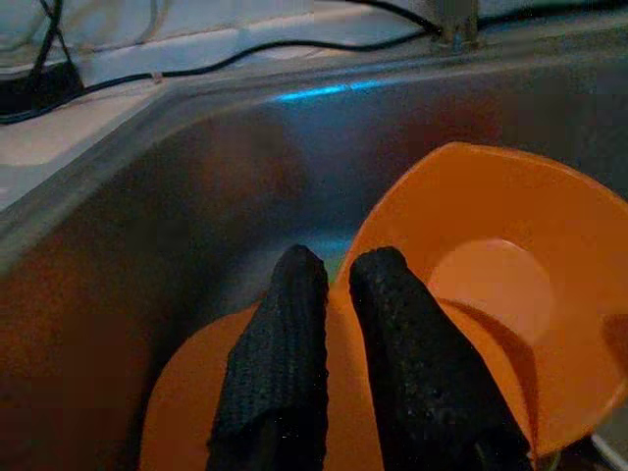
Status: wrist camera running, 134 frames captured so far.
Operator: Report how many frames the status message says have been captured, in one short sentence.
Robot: The status message says 134 frames have been captured.
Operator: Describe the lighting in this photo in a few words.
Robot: Dim, with a bluish glint
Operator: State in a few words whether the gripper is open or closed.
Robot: Slightly open
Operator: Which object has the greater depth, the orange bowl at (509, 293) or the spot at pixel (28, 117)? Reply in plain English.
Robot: The more distant is the spot at pixel (28, 117).
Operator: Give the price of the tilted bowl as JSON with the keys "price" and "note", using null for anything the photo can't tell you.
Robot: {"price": null, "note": "The photo doesn't show what the bowl cost."}
